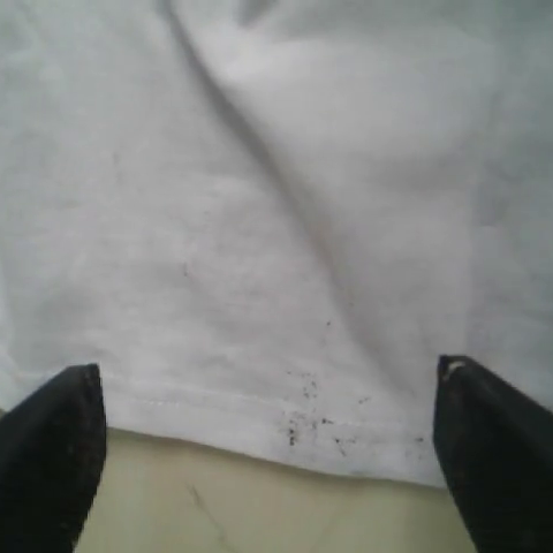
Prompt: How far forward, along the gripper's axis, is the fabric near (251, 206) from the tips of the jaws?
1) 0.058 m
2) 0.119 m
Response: 1

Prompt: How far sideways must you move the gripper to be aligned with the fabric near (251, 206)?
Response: Left: 0.004 m

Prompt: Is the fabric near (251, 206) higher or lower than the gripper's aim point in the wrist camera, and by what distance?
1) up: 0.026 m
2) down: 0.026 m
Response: 1

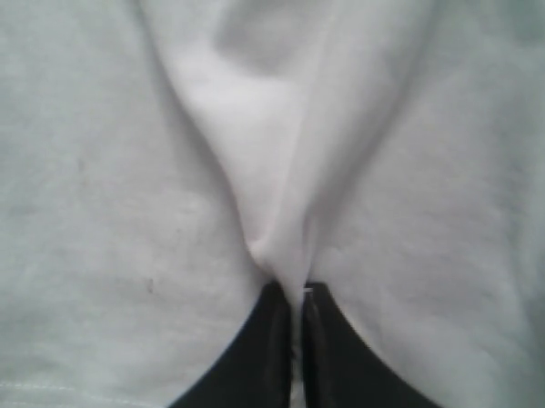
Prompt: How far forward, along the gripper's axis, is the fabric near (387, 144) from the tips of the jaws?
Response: 0.009 m

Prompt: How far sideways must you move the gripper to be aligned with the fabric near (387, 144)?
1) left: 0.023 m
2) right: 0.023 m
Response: 2

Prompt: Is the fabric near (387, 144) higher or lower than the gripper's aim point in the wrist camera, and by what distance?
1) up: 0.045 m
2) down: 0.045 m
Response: 1

